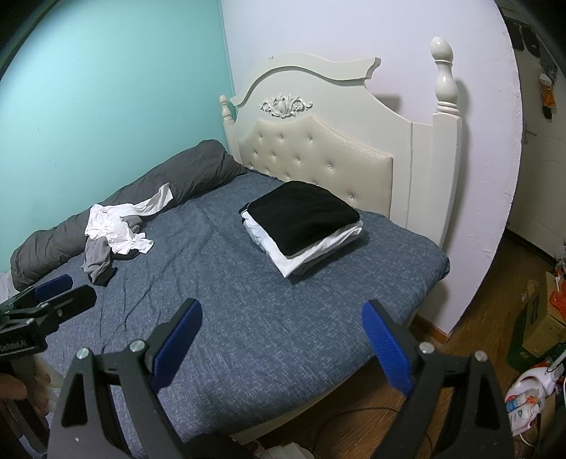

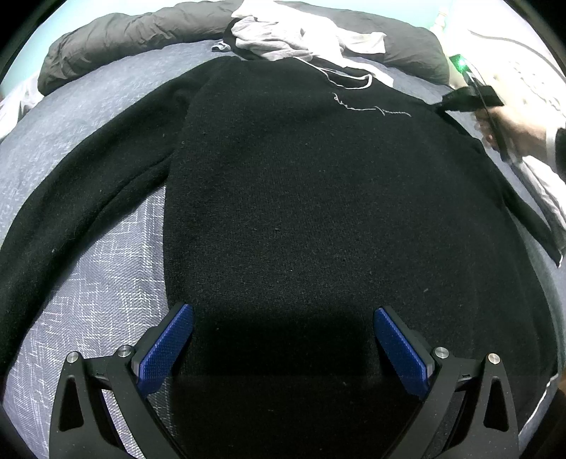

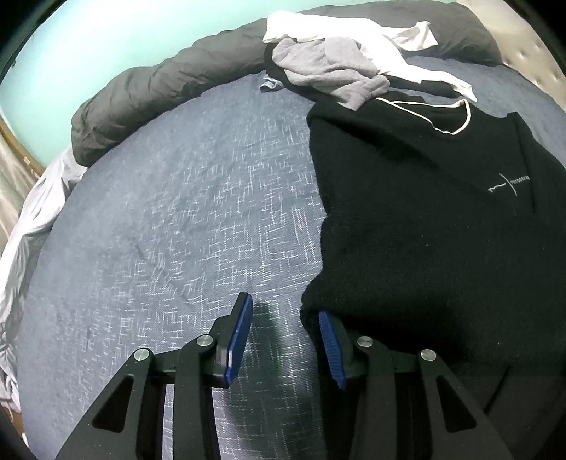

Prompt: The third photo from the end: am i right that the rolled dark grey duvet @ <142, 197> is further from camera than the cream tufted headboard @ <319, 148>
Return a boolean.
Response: true

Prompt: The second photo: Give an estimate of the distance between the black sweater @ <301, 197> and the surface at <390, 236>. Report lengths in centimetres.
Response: 6.3

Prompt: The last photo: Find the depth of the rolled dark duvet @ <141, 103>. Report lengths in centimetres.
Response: 47.2

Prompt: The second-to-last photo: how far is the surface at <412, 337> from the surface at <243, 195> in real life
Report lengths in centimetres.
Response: 11.6

